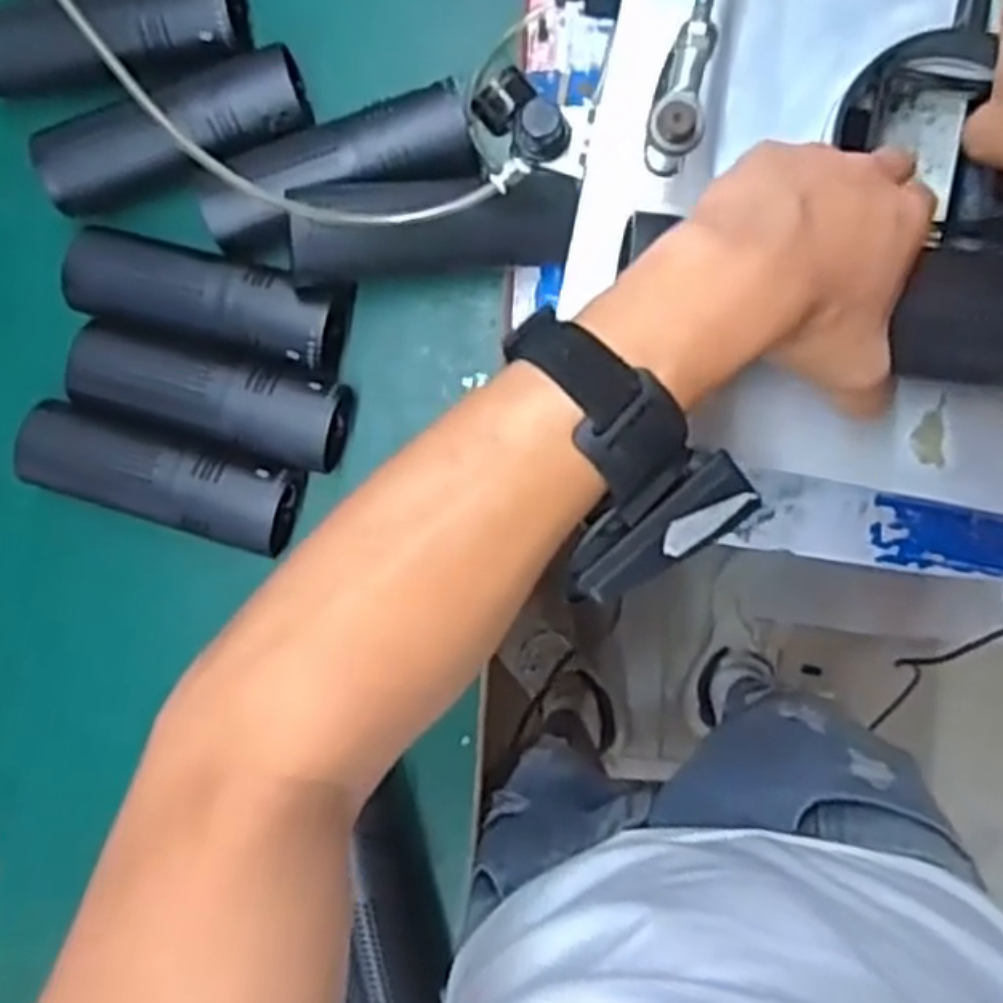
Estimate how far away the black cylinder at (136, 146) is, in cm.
60.8
